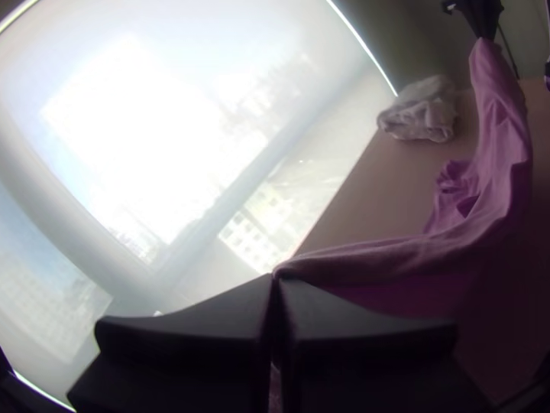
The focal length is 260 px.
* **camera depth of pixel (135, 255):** 67.5 cm
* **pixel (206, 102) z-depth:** 74.2 cm
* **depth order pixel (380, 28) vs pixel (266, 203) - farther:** Pixel (380, 28)
